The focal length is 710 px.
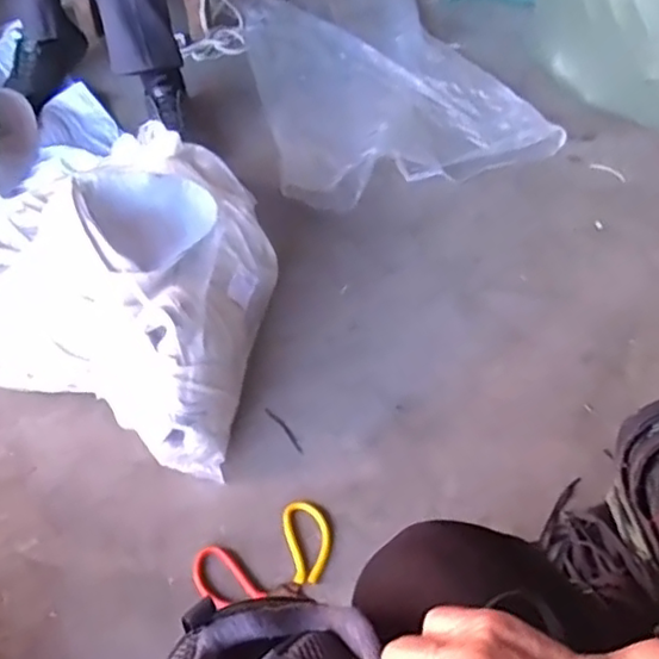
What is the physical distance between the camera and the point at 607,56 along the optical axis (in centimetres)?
125.9

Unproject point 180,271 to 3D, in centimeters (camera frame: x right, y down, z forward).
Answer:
(-19.1, -7.5, 90.6)

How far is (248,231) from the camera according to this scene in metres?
1.003

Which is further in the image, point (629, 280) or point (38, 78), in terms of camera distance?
point (38, 78)

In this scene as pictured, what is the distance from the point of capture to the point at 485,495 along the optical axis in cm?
89.8

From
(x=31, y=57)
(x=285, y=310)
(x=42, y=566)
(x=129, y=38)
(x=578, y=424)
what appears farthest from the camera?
(x=31, y=57)

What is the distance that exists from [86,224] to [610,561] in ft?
2.384

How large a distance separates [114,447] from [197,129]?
71.1 cm

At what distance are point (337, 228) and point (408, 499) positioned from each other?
53.8 cm

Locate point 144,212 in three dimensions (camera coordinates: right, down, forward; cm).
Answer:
(-24.9, -15.8, 95.1)

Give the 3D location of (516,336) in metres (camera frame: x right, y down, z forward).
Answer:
(0.275, 0.010, 1.043)

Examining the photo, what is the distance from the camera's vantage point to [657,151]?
1322 millimetres

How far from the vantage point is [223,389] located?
897 millimetres

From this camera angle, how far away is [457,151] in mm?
1357

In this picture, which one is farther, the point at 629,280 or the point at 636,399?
the point at 629,280

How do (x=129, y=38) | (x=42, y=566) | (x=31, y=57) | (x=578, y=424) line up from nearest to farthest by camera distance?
(x=42, y=566)
(x=578, y=424)
(x=129, y=38)
(x=31, y=57)

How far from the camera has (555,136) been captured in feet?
4.449

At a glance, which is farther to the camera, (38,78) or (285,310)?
(38,78)

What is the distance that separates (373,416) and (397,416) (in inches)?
1.28

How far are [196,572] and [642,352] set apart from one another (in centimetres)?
70.5

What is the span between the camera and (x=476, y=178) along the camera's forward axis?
1.319 m

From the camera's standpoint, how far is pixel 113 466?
92.0cm

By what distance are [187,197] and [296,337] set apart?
0.847 feet
